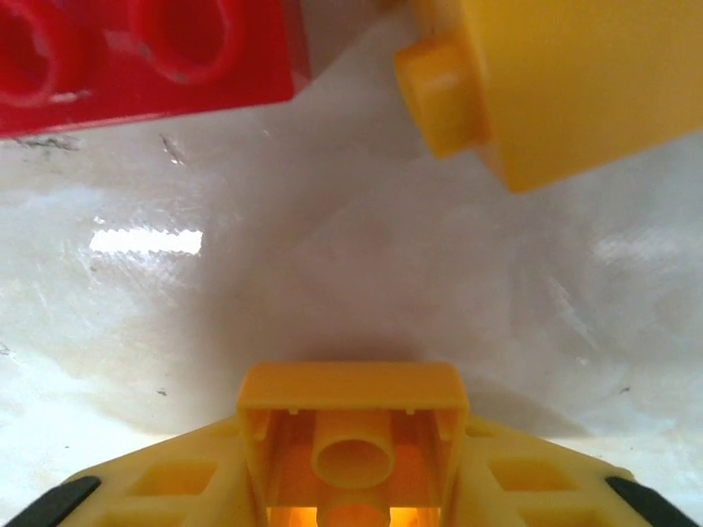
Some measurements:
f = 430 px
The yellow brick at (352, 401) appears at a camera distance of 0.060 meters.
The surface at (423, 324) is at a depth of 0.080 meters.
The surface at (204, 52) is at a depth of 0.040 meters.
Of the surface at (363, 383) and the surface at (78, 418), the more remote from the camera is the surface at (78, 418).
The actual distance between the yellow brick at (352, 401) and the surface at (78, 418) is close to 0.071 meters.
